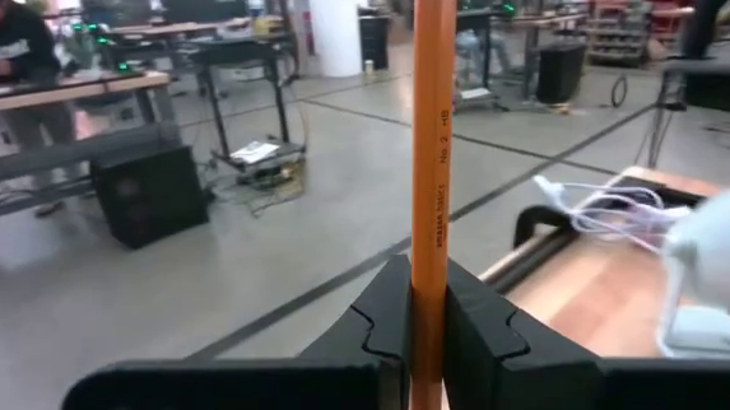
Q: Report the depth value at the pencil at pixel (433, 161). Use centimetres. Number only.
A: 8.0
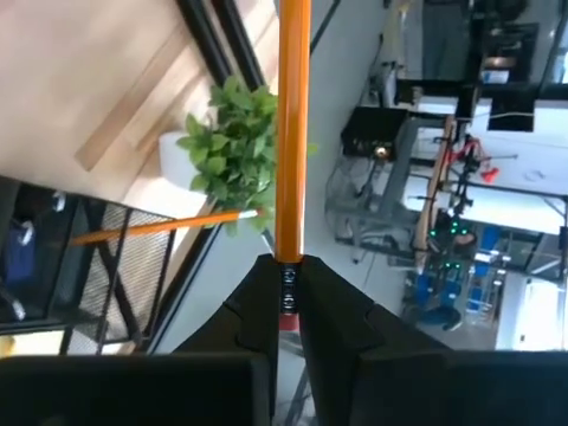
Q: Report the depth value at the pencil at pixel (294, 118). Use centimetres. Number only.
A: 10.1
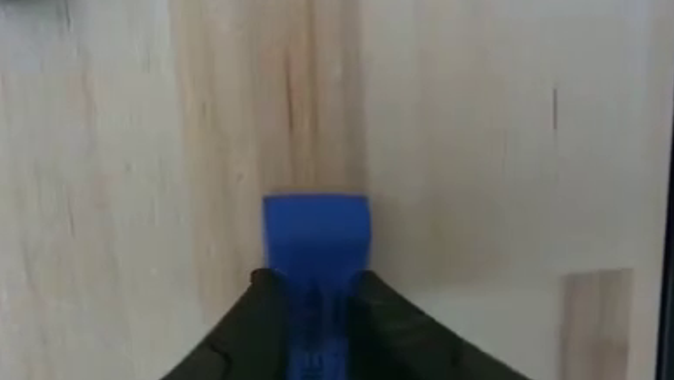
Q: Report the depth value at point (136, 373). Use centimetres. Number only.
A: 10.0
